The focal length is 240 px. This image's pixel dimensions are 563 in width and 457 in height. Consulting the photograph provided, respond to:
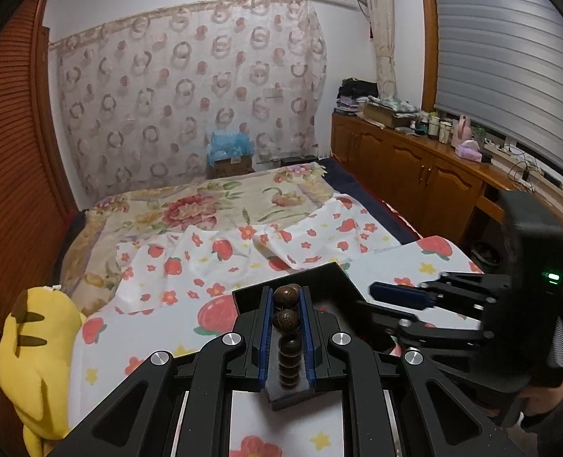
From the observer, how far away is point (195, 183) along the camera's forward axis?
124.9 centimetres

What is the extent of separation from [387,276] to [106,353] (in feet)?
1.382

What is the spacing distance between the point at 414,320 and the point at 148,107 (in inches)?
79.56

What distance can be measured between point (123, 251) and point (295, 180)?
0.921 m

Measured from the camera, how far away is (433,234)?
1.290 metres

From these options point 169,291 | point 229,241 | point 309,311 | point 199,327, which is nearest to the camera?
point 309,311

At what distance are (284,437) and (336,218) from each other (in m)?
0.799

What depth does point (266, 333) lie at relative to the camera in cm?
8.1

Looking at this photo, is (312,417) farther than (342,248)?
No

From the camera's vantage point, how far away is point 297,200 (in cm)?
109.3

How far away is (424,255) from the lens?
0.357 meters

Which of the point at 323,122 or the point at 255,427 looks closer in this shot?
the point at 255,427

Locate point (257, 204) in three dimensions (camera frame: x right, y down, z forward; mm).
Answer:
(-109, -113, 1079)

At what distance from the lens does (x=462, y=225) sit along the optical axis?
1.054 m

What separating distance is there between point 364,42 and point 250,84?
1.218 metres

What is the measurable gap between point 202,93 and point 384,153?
1.476 metres

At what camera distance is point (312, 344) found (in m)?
0.073

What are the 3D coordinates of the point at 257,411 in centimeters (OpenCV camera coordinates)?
(-2.5, 18.4, 18.3)

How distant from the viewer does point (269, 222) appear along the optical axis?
37.31 inches

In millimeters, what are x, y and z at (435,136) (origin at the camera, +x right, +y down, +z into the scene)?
(1121, -691, 1364)

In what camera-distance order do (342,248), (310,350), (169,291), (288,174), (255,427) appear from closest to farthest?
(310,350)
(255,427)
(169,291)
(342,248)
(288,174)

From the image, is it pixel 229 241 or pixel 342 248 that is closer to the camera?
pixel 342 248

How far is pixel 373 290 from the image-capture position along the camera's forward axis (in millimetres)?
192
